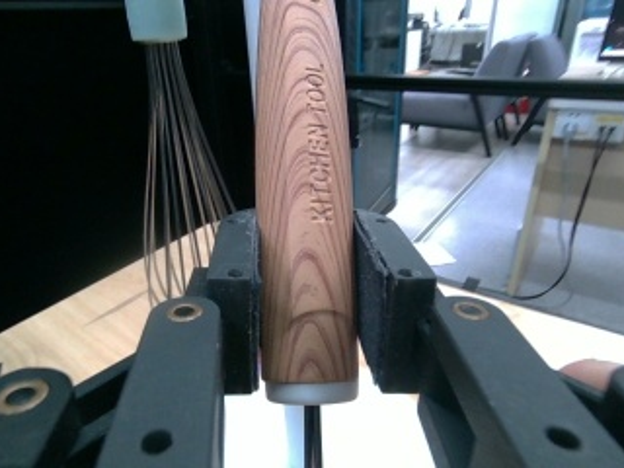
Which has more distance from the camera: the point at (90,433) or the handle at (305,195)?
handle at (305,195)
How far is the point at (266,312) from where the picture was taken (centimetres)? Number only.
9.1
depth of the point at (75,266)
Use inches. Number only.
48.7
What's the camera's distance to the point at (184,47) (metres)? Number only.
1.358
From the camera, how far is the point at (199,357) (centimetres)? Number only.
5.9
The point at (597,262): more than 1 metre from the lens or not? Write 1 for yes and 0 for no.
1
